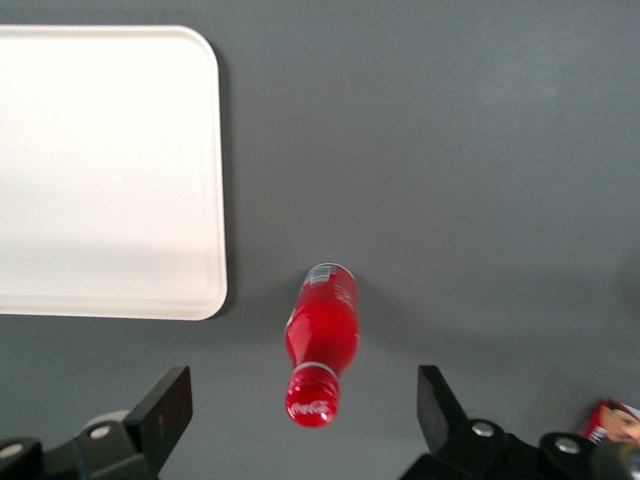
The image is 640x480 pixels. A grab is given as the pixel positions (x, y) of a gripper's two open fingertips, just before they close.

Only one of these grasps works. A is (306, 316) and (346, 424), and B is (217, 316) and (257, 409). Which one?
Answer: A

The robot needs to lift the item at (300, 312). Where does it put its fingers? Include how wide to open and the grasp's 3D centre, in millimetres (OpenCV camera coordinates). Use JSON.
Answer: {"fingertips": [[262, 364], [366, 367]], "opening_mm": 60, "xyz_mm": [-6, 73, 224]}

